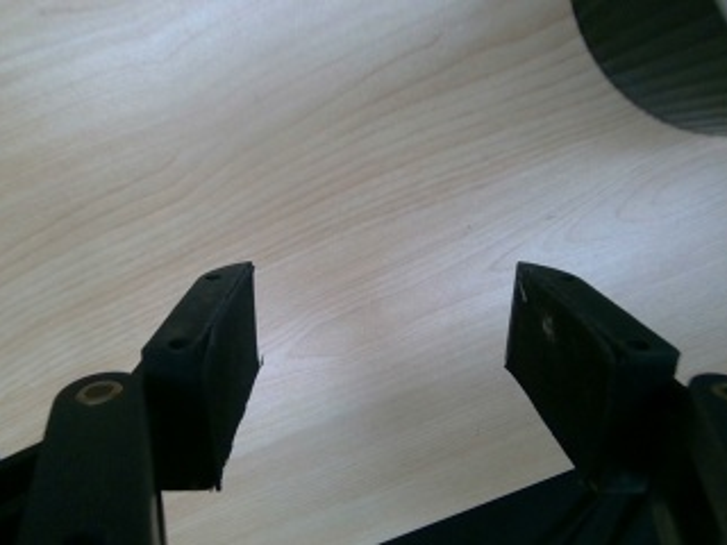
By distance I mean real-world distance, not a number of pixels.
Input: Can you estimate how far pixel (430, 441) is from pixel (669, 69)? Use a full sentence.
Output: The estimated distance from pixel (430, 441) to pixel (669, 69) is 23.2 centimeters.
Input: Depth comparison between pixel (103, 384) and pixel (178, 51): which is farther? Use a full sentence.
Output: Between pixel (103, 384) and pixel (178, 51), the object deeper in the scene is pixel (178, 51).
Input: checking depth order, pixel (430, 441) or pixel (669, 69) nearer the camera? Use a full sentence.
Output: Between pixel (430, 441) and pixel (669, 69), the one closer to the camera is pixel (669, 69).
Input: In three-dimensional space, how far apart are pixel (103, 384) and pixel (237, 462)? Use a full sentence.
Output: The Euclidean distance from pixel (103, 384) to pixel (237, 462) measures 26.1 centimeters.
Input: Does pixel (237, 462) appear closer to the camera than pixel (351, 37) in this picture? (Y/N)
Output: N
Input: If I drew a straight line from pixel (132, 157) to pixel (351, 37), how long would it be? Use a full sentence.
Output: Pixel (132, 157) and pixel (351, 37) sit about 13.6 centimeters from each other.
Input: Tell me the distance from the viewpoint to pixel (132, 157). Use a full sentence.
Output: The camera sees pixel (132, 157) at a depth of 26.7 centimeters.
